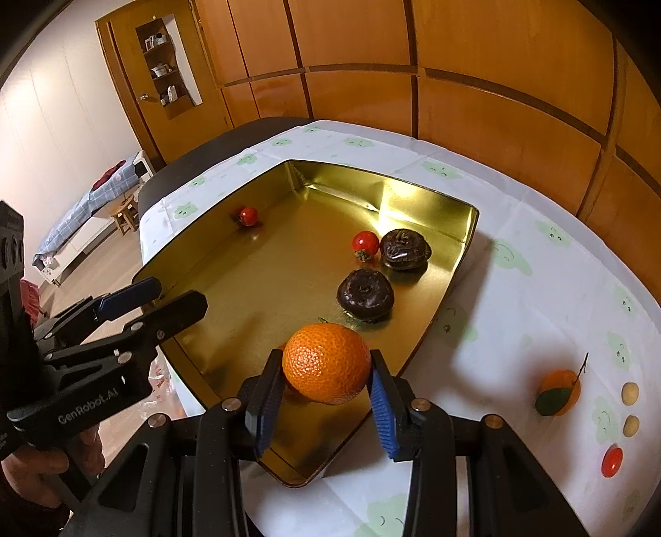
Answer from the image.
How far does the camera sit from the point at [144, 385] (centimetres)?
about 7.8 cm
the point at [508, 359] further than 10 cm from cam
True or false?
true
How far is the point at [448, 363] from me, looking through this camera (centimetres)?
about 18.1 cm
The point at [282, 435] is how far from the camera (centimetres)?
about 16.8 cm
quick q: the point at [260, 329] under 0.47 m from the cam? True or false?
true
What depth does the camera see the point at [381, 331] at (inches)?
about 8.2 in
